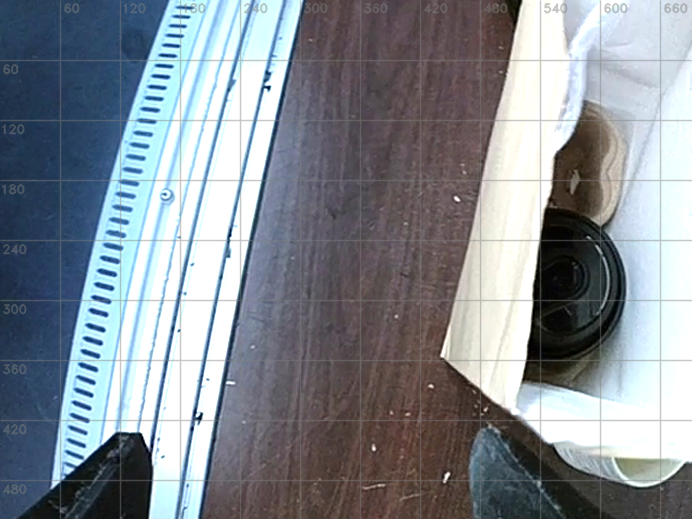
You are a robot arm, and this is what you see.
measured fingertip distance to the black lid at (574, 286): 215 mm
